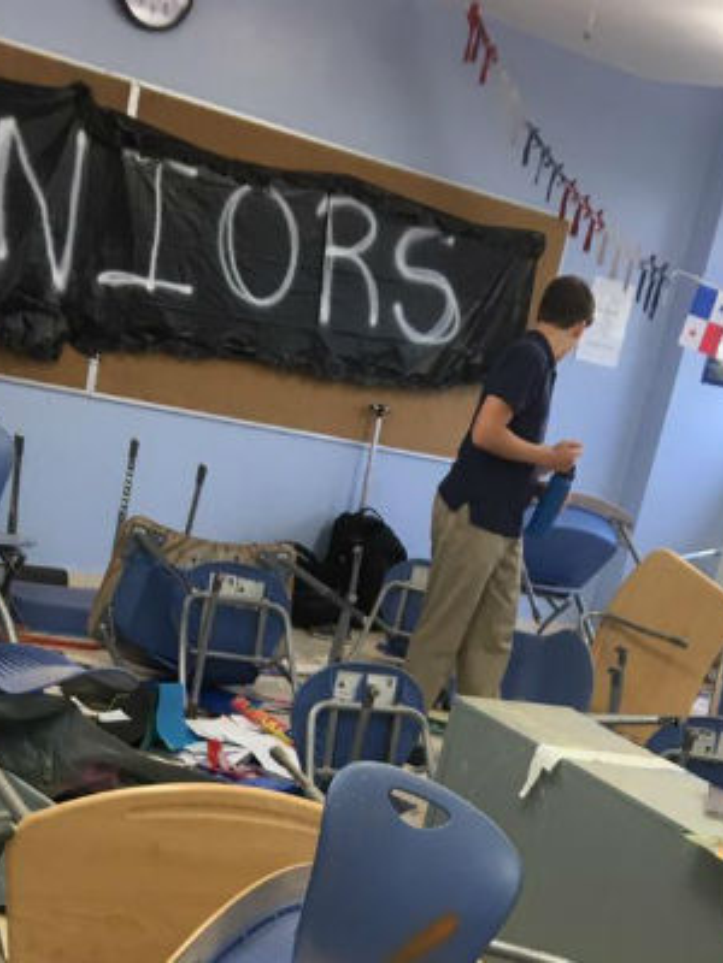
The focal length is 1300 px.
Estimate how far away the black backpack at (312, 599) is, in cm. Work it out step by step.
Endpoints: (311, 549), (307, 631)
True size ≈ 36.2 cm
Apparent size = √((311 − 307)² + (631 − 549)²) = 82 px
Distance = focal length × true size / apparent size = 1300 × 36.2 / 82 = 573.9 cm
